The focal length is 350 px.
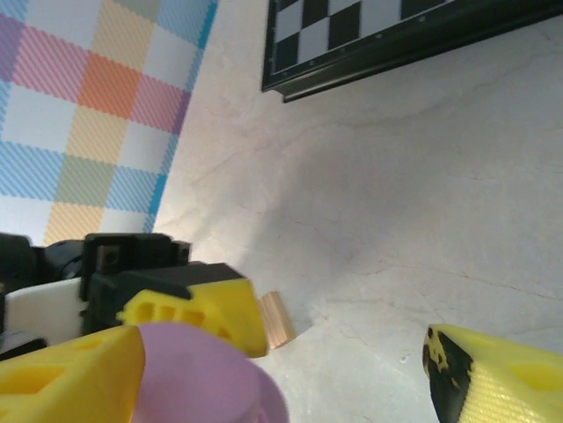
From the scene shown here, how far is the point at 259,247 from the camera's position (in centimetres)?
45.4

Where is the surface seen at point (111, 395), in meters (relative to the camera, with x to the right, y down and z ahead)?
(-0.037, 0.041, 0.077)

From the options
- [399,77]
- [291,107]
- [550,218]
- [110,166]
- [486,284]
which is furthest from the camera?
[110,166]

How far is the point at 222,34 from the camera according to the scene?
58.3 centimetres

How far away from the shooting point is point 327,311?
14.50 inches

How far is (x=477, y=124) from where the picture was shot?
287 millimetres

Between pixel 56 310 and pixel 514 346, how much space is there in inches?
7.11

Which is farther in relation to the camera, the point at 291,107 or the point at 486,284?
the point at 291,107

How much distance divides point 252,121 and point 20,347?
1.347 feet

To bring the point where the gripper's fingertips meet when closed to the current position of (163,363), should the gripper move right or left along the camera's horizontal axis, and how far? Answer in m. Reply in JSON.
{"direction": "left", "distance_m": 0.036}

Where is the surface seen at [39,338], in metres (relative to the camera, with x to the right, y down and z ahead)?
(-0.099, 0.052, 0.142)

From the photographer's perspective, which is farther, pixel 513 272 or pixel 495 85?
pixel 495 85

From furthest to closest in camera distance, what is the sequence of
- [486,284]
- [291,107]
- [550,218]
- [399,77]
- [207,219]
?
[207,219] > [291,107] > [399,77] > [486,284] > [550,218]

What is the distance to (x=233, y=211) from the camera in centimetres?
50.1

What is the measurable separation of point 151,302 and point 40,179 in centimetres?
56.0

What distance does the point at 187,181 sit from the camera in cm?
60.1

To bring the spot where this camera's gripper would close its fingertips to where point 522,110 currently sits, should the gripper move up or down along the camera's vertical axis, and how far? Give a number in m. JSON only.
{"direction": "up", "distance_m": 0.114}

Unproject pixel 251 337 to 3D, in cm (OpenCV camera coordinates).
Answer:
(-1.1, 5.0, 13.9)

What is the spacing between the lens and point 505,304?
25.8 centimetres

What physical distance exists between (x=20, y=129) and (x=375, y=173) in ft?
1.78

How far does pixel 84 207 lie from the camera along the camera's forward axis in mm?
637

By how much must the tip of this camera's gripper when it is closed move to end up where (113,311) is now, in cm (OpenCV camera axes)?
(-7.6, 1.0, 6.3)

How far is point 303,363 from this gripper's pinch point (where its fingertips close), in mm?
318

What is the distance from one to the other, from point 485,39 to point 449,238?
0.17 meters

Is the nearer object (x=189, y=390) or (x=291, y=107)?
(x=189, y=390)

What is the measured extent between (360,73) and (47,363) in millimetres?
373

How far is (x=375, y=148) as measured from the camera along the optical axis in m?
0.35
